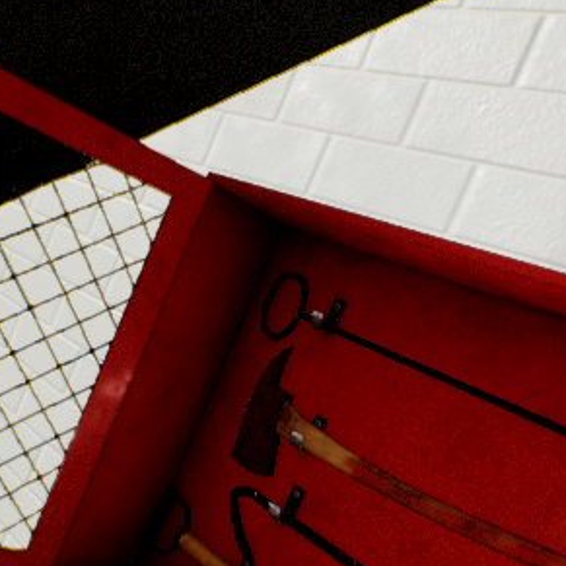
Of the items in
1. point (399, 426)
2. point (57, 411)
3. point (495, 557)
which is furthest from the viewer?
point (57, 411)

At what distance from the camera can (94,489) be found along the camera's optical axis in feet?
4.60

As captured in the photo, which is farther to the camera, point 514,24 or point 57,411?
point 57,411

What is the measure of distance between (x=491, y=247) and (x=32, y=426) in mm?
1555

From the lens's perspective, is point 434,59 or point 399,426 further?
point 434,59

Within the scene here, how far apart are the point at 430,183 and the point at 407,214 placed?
3.3 inches

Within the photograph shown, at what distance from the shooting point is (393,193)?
4.91 ft

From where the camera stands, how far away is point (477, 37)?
4.89ft

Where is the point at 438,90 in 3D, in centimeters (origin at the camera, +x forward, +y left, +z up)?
(151, -35, 43)

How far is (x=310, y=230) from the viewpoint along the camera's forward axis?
1.50 metres

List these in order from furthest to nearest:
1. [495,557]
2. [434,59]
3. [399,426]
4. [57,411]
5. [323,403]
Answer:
[57,411]
[434,59]
[323,403]
[399,426]
[495,557]

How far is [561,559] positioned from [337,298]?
0.71m

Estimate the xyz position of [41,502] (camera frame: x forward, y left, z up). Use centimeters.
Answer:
(189, 78, -71)

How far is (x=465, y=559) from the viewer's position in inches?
45.9

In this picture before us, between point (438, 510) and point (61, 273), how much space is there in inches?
59.8

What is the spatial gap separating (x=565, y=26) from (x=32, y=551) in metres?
1.61

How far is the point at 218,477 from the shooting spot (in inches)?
60.4

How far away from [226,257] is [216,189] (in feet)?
0.57

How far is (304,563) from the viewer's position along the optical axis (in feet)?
4.40

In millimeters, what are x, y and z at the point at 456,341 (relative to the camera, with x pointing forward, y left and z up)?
(1302, -354, -129)

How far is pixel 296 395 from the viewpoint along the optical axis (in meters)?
1.47

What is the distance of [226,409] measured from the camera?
1578 millimetres

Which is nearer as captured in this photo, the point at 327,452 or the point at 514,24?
the point at 327,452
